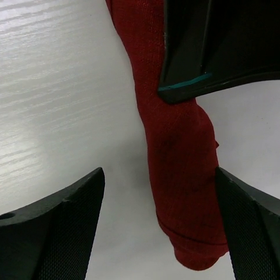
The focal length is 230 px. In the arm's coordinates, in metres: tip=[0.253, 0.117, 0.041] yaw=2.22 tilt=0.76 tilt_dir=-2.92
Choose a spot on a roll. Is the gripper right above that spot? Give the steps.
Roll: pixel (180, 152)
Where the gripper would land: (154, 169)
Gap right in the image ≈ 0.015 m
Gap up in the image ≈ 0.013 m
Image right, in the arm's axes = (cos(yaw), sin(yaw)) = (cos(2.22), sin(2.22)) = (-0.605, 0.797)
Image up, in the arm's axes = (-sin(yaw), cos(yaw)) = (-0.797, -0.605)
Move = gap right * image right + gap up * image up = 0.015 * (-0.605, 0.797) + 0.013 * (-0.797, -0.605) = (-0.019, 0.004) m
New position = tip + move = (0.253, 0.117) + (-0.019, 0.004) = (0.234, 0.121) m
Length of the move = sqrt((-0.019)^2 + 0.004^2) = 0.019 m
Lined up (within 0.02 m)? 0.019 < 0.02, so yes
